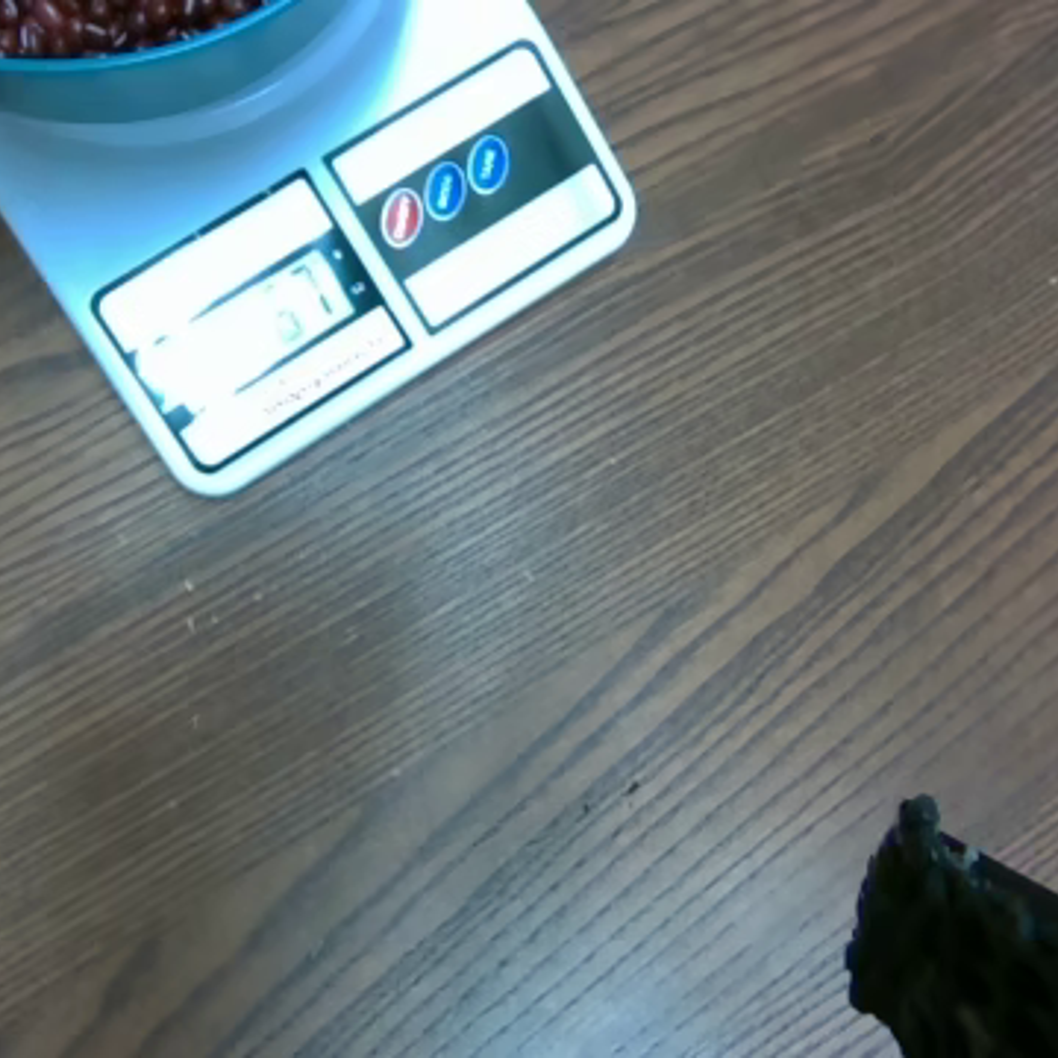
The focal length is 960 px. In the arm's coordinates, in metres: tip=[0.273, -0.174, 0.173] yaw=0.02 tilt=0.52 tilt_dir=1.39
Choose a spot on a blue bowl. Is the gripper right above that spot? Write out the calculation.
Blue bowl: at (160, 83)
Spot straight below the gripper: (350, 677)
Error right in the picture ≈ -0.045 m
Error up in the picture ≈ 0.135 m
Picture right, in the arm's axes = (cos(yaw), sin(yaw)) = (cos(0.02), sin(0.02)) = (1.000, 0.020)
Picture up, in the arm's axes = (-sin(yaw), cos(yaw)) = (-0.020, 1.000)
Move = error right × picture right + error up × picture up = -0.045 × (1.000, 0.020) + 0.135 × (-0.020, 1.000) = (-0.048, 0.134) m
Goal = tip + move = (0.273, -0.174) + (-0.048, 0.134) = (0.225, -0.040) m
Length of the move = √((-0.048)² + 0.134²) = 0.142 m
Lined up (within 0.02 m)? 0.142 ≥ 0.02, so no
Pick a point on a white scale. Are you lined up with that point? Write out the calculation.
White scale: at (283, 239)
Spot straight below the gripper: (350, 677)
Error right in the picture ≈ -0.021 m
Error up in the picture ≈ 0.120 m
Picture right, in the arm's axes = (cos(yaw), sin(yaw)) = (cos(0.02), sin(0.02)) = (1.000, 0.020)
Picture up, in the arm's axes = (-sin(yaw), cos(yaw)) = (-0.020, 1.000)
Move = error right × picture right + error up × picture up = -0.021 × (1.000, 0.020) + 0.120 × (-0.020, 1.000) = (-0.023, 0.120) m
Goal = tip + move = (0.273, -0.174) + (-0.023, 0.120) = (0.250, -0.054) m
Length of the move = √((-0.023)² + 0.120²) = 0.122 m
Lined up (within 0.02 m)? 0.122 ≥ 0.02, so no
